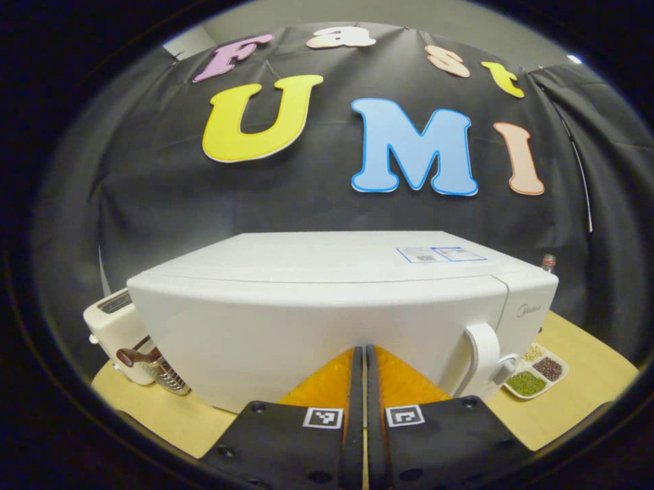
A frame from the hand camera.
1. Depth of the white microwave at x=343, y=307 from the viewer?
Close to 5.1 inches.
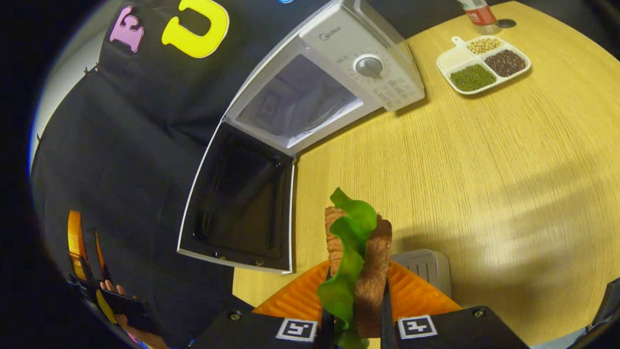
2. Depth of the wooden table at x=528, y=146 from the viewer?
Close to 6.6 inches.
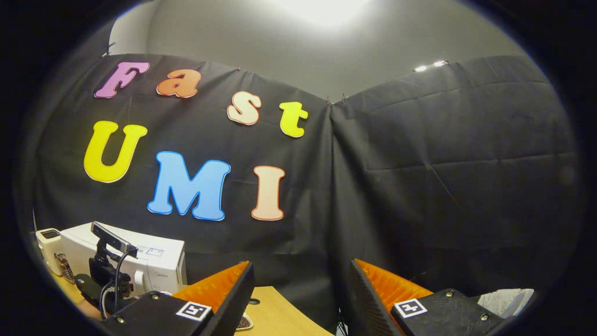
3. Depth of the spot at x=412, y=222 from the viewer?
Close to 24.3 inches.
